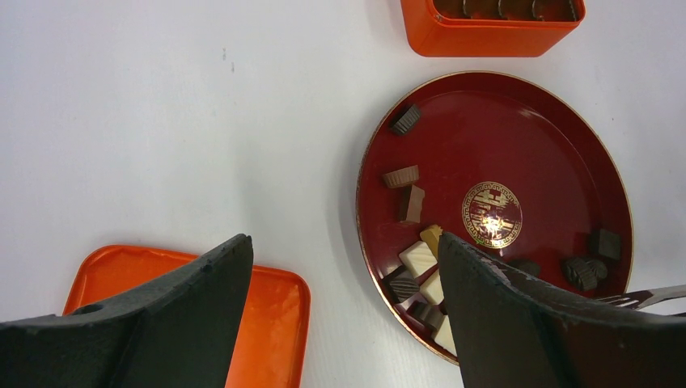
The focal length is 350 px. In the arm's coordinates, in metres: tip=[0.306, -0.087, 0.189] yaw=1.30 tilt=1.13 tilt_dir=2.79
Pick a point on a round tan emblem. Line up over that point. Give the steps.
Round tan emblem: at (492, 210)
Spot straight below the gripper: (311, 260)
Error right in the image ≈ 0.186 m
Error up in the image ≈ 0.053 m
Image right, in the arm's axes = (cos(yaw), sin(yaw)) = (cos(1.30), sin(1.30)) = (0.267, 0.964)
Image up, in the arm's axes = (-sin(yaw), cos(yaw)) = (-0.964, 0.267)
Move = error right × image right + error up × image up = 0.186 × (0.267, 0.964) + 0.053 × (-0.964, 0.267) = (-0.001, 0.193) m
Goal = tip + move = (0.306, -0.087) + (-0.001, 0.193) = (0.305, 0.106) m
Distance to move = √((-0.001)² + 0.193²) = 0.193 m
Already lined up (within 0.02 m)? 0.193 ≥ 0.02, so no
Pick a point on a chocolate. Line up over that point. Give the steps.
Chocolate: at (399, 280)
Spot straight below the gripper: (311, 260)
Error right in the image ≈ 0.079 m
Error up in the image ≈ -0.018 m
Image right, in the arm's axes = (cos(yaw), sin(yaw)) = (cos(1.30), sin(1.30)) = (0.267, 0.964)
Image up, in the arm's axes = (-sin(yaw), cos(yaw)) = (-0.964, 0.267)
Move = error right × image right + error up × image up = 0.079 × (0.267, 0.964) + (-0.018) × (-0.964, 0.267) = (0.038, 0.071) m
Goal = tip + move = (0.306, -0.087) + (0.038, 0.071) = (0.344, -0.016) m
Distance to move = √(0.038² + 0.071²) = 0.081 m
Already lined up (within 0.02 m)? 0.081 ≥ 0.02, so no
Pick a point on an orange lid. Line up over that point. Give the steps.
Orange lid: at (120, 266)
Spot straight below the gripper: (311, 260)
Error right in the image ≈ -0.157 m
Error up in the image ≈ -0.006 m
Image right, in the arm's axes = (cos(yaw), sin(yaw)) = (cos(1.30), sin(1.30)) = (0.267, 0.964)
Image up, in the arm's axes = (-sin(yaw), cos(yaw)) = (-0.964, 0.267)
Move = error right × image right + error up × image up = -0.157 × (0.267, 0.964) + (-0.006) × (-0.964, 0.267) = (-0.036, -0.153) m
Goal = tip + move = (0.306, -0.087) + (-0.036, -0.153) = (0.270, -0.240) m
Distance to move = √((-0.036)² + (-0.153)²) = 0.157 m
Already lined up (within 0.02 m)? 0.157 ≥ 0.02, so no
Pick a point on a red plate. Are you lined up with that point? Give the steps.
Red plate: at (498, 139)
Spot straight below the gripper: (311, 260)
Error right in the image ≈ 0.202 m
Error up in the image ≈ 0.133 m
Image right, in the arm's axes = (cos(yaw), sin(yaw)) = (cos(1.30), sin(1.30)) = (0.267, 0.964)
Image up, in the arm's axes = (-sin(yaw), cos(yaw)) = (-0.964, 0.267)
Move = error right × image right + error up × image up = 0.202 × (0.267, 0.964) + 0.133 × (-0.964, 0.267) = (-0.074, 0.230) m
Goal = tip + move = (0.306, -0.087) + (-0.074, 0.230) = (0.232, 0.143) m
Distance to move = √((-0.074)² + 0.230²) = 0.242 m
Lined up (within 0.02 m)? 0.242 ≥ 0.02, so no
